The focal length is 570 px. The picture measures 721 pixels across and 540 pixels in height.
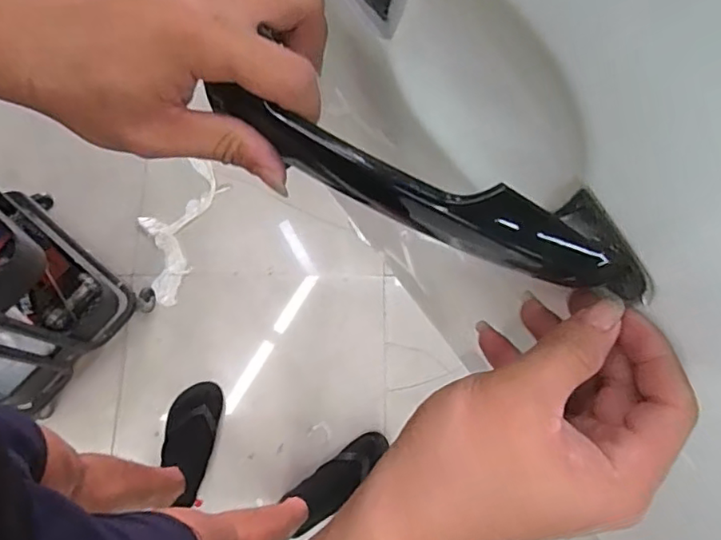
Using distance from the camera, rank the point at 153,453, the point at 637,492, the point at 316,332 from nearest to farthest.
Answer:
the point at 637,492 < the point at 153,453 < the point at 316,332

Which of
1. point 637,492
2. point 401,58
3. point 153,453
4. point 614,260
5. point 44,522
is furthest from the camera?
point 153,453

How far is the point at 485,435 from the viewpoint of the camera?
0.210m

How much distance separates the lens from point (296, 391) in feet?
4.474

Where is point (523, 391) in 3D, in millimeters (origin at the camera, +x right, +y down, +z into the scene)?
(61, 45, 212)

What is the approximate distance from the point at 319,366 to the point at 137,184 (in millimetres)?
804

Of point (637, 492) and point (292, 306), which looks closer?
point (637, 492)

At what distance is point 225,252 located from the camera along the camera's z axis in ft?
4.573

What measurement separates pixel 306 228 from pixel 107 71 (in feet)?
3.871

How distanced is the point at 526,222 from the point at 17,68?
0.222 m

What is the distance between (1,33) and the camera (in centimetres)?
22.6

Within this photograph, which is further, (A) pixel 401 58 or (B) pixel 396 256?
(B) pixel 396 256

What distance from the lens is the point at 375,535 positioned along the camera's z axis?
0.717ft

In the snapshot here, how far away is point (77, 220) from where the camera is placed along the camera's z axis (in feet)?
5.471

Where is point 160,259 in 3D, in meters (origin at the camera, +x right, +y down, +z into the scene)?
(-0.493, -0.027, 1.401)

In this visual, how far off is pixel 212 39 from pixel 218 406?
3.815 feet

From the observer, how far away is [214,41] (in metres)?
0.223

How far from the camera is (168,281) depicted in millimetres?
1364

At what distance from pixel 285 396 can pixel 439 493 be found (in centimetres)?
119.1

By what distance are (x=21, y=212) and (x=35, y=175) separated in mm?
387

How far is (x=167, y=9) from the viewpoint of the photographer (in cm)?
21.8

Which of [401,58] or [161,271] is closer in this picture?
[401,58]

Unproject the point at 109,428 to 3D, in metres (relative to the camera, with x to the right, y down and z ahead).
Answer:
(-0.623, 0.393, 1.410)
